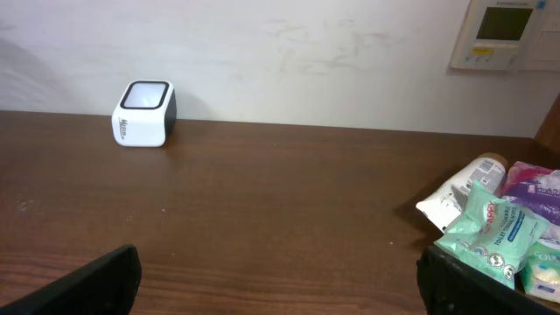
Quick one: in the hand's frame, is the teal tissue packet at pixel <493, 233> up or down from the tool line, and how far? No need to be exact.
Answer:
12 cm down
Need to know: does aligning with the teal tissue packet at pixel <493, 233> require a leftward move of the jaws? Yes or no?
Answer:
no
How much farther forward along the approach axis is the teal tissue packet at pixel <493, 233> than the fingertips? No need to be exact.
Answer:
16 cm
